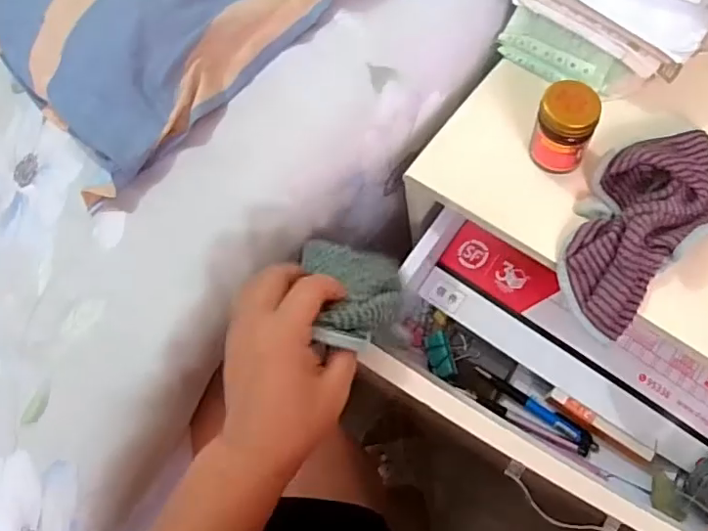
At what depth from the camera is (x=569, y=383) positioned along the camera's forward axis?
1.573 ft

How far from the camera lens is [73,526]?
38.4cm

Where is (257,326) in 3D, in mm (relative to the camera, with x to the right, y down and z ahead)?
(-57, 34, 350)

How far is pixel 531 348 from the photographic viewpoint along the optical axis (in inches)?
19.48

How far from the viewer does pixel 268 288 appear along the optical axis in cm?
35.8

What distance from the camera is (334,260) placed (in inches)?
16.82

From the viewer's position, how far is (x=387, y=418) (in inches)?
33.74

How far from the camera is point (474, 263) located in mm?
526

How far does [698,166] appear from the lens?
1.291ft

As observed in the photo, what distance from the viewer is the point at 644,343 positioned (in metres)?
0.468

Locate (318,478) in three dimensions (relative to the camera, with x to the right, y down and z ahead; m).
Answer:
(-0.033, 0.163, 0.450)

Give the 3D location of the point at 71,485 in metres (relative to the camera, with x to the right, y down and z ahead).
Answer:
(-0.222, 0.150, 0.393)
